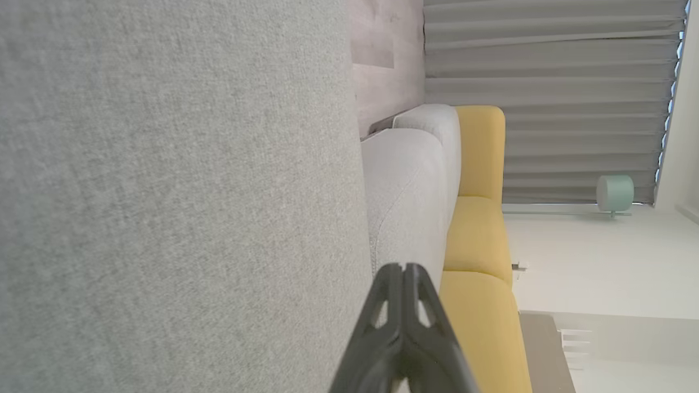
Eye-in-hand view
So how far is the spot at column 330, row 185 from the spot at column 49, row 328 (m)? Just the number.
0.195
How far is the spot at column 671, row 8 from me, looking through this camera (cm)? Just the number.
282.3
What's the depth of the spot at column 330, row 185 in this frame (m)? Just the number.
0.287
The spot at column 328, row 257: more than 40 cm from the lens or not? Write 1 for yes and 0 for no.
0
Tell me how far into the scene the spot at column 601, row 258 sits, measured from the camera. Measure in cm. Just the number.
230.6
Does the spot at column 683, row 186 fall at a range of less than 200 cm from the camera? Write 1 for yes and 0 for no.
0
